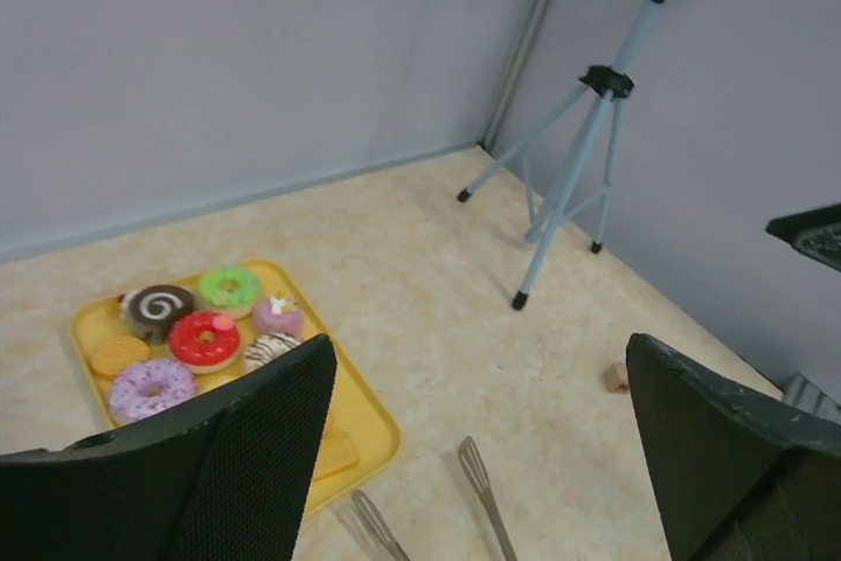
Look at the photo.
- The pink doughnut @ (153, 386) within 10 inches of the fingers' ends?
= no
- In order to align with the yellow tray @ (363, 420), should the arm translate left or right?
= left
- What forward distance along the approach axis separates the fingertips from the yellow tray (inches)? Just the number.
= 6
